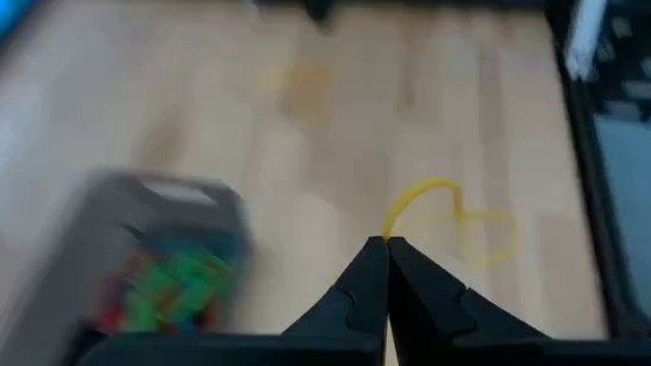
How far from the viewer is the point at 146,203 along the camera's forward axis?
0.360 m

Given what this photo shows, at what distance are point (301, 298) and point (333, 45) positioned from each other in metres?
0.313

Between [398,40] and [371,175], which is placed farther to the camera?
[398,40]

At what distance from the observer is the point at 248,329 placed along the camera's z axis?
327 mm

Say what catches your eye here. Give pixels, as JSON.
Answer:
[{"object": "thin yellow band", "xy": [457, 196]}]

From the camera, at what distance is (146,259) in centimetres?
34.1

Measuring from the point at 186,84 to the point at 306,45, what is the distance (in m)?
0.155

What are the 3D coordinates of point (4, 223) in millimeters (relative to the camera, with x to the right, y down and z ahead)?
(-321, 41, 392)

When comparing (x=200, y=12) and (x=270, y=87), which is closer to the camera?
(x=270, y=87)

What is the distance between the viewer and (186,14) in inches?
20.92

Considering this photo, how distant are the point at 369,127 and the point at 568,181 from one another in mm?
208

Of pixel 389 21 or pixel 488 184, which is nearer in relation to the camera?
pixel 488 184

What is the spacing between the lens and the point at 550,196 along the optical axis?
368 millimetres

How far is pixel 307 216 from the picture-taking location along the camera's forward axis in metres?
0.374

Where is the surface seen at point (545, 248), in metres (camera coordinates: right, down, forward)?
(0.202, 0.061, 0.344)

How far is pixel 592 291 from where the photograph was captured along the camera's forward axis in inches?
12.70

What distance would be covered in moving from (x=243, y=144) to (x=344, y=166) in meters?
0.114

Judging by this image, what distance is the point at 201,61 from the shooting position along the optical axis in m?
0.486
